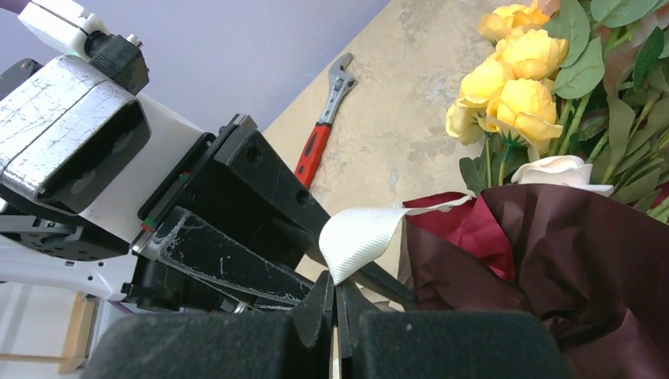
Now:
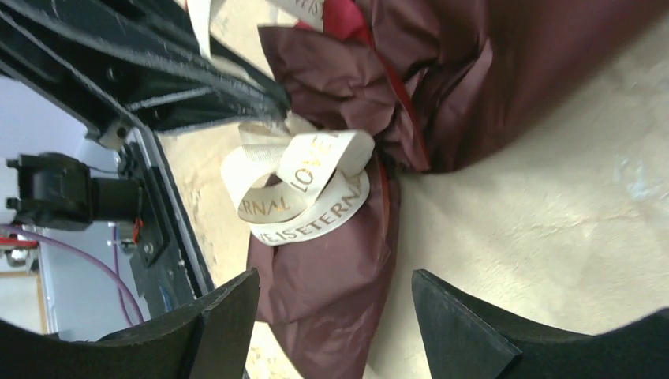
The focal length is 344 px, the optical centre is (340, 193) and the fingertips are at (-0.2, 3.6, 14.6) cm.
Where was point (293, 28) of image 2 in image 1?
[447, 247]
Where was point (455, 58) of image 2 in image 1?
[596, 322]
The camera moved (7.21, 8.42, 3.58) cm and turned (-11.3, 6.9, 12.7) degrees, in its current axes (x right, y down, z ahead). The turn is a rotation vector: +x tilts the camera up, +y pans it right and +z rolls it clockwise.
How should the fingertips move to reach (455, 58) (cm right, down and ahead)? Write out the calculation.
Match in image 1: (596, 322)
Lens distortion: small
With the camera's turn undone = (596, 322) rotated by (11.3, -6.9, -12.7) degrees = (542, 195)
Parallax in y = 195 - 58 = 137 px
Pixels from centre = 195 - 193 = 2 px
Depth = (focal length × move down - pixels from centre × move ahead) / parallax = (344 × 8.42 - 2 × 3.58) / 137 = (2896.48 - 7.16) / 137 = 2889.32 / 137 = 21.1 cm
Right of the camera = (x - centre x) × depth / focal length = (455 - 340) × 21.1 / 344 = 7.1 cm
Down from the camera = (y - centre y) × depth / focal length = (58 - 193) × 21.1 / 344 = -8.3 cm
Offset = (right, down, depth) - fingertips = (7.1, -8.3, 21.1) - (-0.2, 3.6, 14.6) = (7.3, -11.9, 6.5) cm
Between the fingers? no
